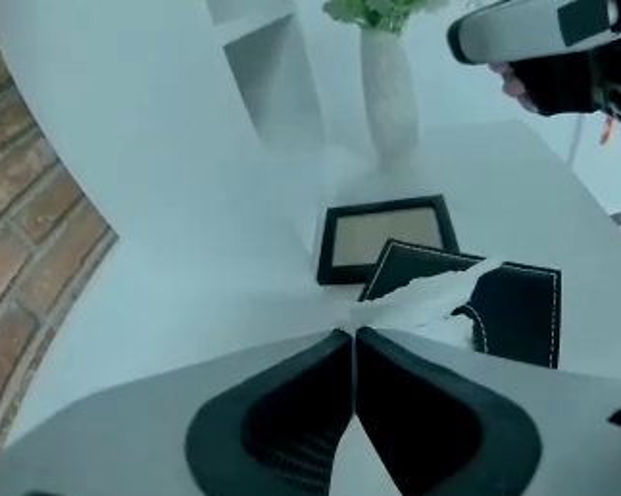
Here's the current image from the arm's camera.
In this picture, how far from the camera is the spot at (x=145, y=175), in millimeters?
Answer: 249
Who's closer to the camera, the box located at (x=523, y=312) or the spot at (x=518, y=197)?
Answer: box located at (x=523, y=312)
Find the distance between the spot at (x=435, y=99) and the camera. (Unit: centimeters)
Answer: 45.0
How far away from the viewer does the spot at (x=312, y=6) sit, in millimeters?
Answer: 321
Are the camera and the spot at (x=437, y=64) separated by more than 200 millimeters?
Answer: yes
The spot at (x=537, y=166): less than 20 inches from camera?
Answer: yes
